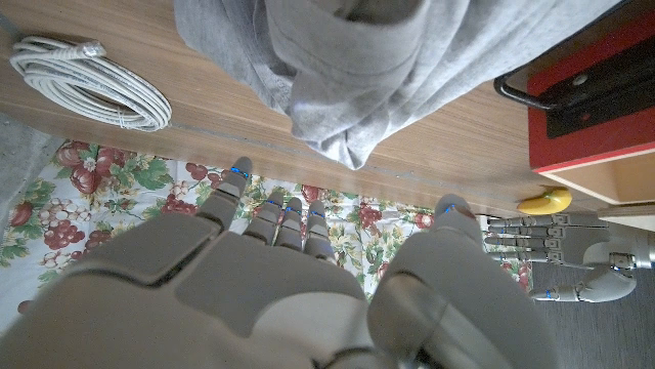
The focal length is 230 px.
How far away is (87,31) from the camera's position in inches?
8.83

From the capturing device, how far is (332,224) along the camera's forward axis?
750 mm

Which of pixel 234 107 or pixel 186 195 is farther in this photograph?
pixel 186 195

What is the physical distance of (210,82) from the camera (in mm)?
280

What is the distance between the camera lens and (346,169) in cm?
53.5

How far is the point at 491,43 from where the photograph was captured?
0.104 metres

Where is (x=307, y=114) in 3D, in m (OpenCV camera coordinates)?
(-0.008, -0.035, 0.114)

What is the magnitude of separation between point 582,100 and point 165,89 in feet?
1.427

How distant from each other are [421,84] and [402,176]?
1.467ft

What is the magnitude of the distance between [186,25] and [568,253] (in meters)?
0.657

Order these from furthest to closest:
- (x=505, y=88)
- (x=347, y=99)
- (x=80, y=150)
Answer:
(x=80, y=150) > (x=505, y=88) > (x=347, y=99)

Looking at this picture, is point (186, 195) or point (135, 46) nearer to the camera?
point (135, 46)

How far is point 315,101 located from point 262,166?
510mm

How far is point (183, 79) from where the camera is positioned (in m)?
0.281

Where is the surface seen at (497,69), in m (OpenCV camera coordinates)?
(0.100, -0.064, 0.130)

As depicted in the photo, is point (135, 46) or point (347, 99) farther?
point (135, 46)

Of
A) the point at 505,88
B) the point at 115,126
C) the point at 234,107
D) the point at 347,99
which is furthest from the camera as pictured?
the point at 115,126

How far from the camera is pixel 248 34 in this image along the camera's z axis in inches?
6.30

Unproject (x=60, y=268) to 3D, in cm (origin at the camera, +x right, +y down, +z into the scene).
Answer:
(-58.9, 16.1, 51.0)

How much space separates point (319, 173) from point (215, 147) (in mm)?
251

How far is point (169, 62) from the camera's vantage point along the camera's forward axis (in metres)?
0.253

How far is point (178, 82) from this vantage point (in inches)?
11.33
